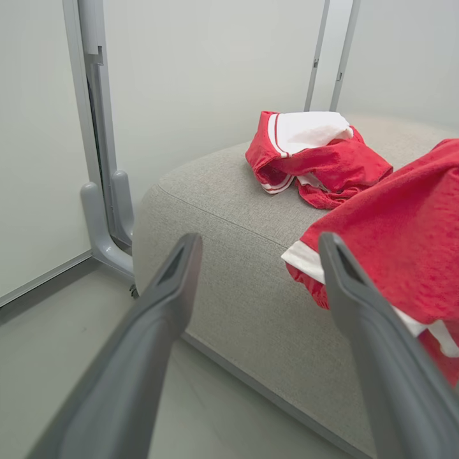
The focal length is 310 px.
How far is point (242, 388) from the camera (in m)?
0.56
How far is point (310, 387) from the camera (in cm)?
39.6
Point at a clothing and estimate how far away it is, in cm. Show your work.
Position in the image: (309, 148)
Edges: (307, 200), (334, 112)
Apparent size = sqrt((334 - 307)**2 + (200 - 112)**2) = 92 px
True size ~ 13.1 cm
Distance = focal length * true size / apparent size = 310 * 13.1 / 92 = 44.1 cm
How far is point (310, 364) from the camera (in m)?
0.38
